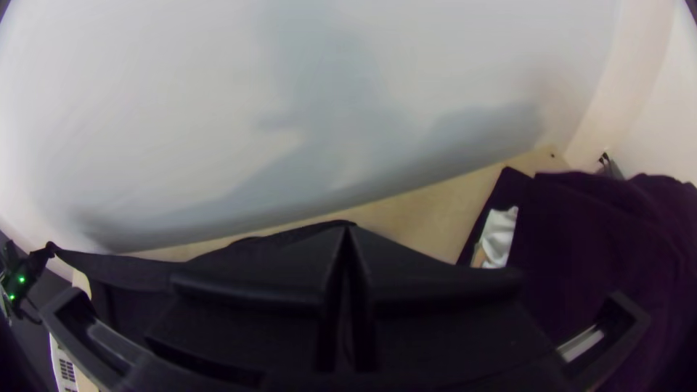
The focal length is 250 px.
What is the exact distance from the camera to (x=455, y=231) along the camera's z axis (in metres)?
0.265

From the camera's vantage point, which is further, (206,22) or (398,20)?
(398,20)

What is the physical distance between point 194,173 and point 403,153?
0.282m

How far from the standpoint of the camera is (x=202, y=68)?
0.615 ft

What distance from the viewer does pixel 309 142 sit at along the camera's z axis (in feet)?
0.947

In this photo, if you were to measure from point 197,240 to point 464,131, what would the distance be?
467mm

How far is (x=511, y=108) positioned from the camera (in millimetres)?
325

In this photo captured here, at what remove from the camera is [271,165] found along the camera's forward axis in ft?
0.982

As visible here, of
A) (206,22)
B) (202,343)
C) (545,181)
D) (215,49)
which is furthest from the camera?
(215,49)

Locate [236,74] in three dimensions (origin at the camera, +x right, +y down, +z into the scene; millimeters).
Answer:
(-105, -85, 203)

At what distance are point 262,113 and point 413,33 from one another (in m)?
0.172

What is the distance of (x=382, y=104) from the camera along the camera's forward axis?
10.71 inches

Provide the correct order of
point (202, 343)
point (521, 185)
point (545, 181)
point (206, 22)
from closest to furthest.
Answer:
point (202, 343), point (545, 181), point (206, 22), point (521, 185)

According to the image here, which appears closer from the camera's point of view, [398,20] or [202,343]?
[202,343]

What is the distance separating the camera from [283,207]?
364 mm

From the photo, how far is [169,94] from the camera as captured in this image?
0.193 meters

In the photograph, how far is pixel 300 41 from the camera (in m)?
0.197

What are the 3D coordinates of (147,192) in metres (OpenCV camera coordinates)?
(-0.295, 0.037, 0.276)

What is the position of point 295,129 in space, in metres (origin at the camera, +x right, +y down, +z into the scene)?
(-0.059, -0.041, 0.270)

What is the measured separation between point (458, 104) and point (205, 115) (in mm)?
300

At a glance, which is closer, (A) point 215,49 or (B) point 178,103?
(A) point 215,49

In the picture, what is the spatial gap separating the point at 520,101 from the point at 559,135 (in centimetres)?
24.1

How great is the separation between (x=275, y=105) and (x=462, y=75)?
8.49 inches
